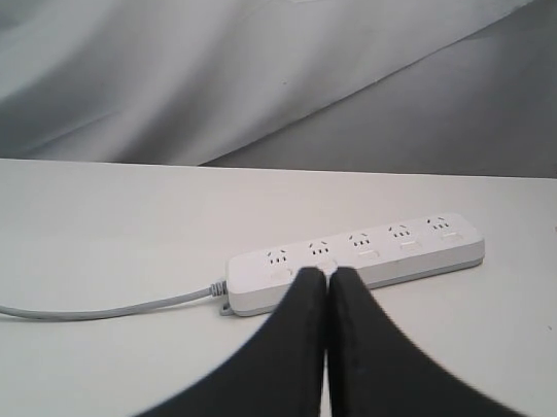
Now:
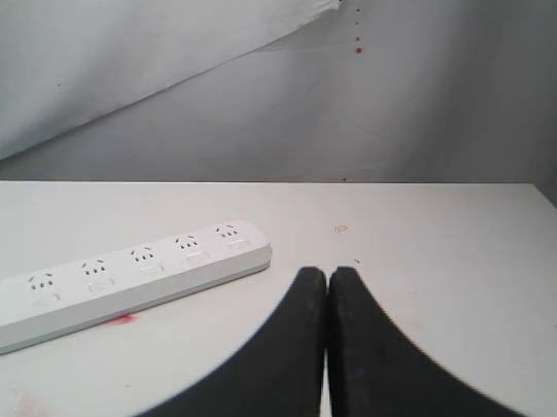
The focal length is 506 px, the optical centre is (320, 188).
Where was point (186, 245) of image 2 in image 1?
[399, 234]
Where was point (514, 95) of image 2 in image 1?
out of view
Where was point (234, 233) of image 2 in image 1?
[445, 225]
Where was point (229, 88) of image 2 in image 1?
[435, 78]
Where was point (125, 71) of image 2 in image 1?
[339, 68]
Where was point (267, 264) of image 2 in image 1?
[480, 260]
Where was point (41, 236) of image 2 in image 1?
[273, 217]
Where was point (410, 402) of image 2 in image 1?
on the gripper
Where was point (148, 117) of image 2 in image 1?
[357, 111]
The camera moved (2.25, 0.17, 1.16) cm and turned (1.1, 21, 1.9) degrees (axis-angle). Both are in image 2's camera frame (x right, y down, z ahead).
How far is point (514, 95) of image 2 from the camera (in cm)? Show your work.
In image 1: out of view, so can't triangulate
Depth by eye: about 87.7 cm
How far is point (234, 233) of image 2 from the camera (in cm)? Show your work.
In image 1: (445, 225)
Lens distortion: small
Corrected for the turn = (445, 225) rotated by (-1.1, -21, -1.9) degrees = (258, 233)
Parallax in x = 258 - 234 = 24 px
Pixels from centre = 258 - 320 = -62 px
Depth = (focal length * move right - pixels from centre * move ahead) / parallax = (506 * 2.25 - (-62) * 1.16) / 24 = (1138.5 - (-71.92)) / 24 = 1210.42 / 24 = 50.4 cm
